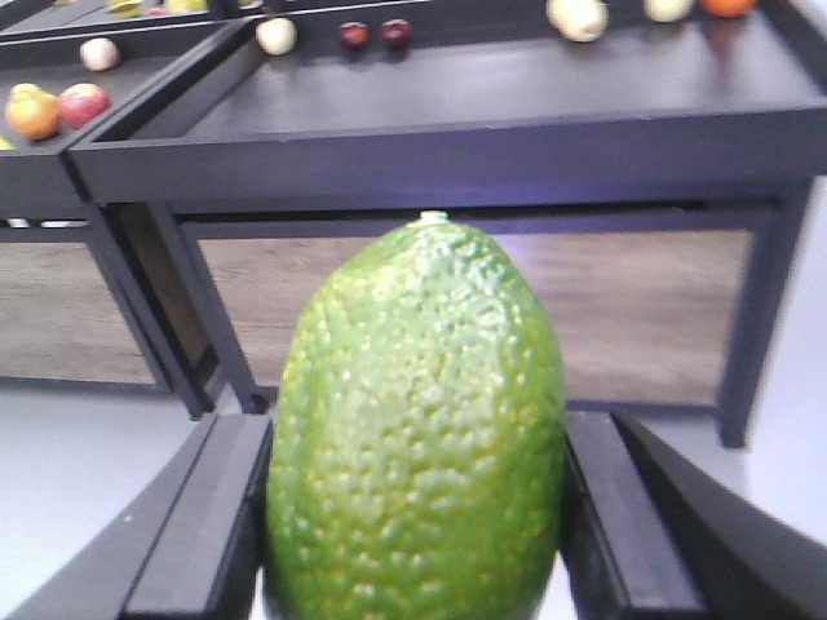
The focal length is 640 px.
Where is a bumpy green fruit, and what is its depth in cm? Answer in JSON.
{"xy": [420, 425], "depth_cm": 9.9}
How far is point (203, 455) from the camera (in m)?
0.107
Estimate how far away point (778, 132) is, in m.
0.790
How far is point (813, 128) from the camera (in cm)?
77.9
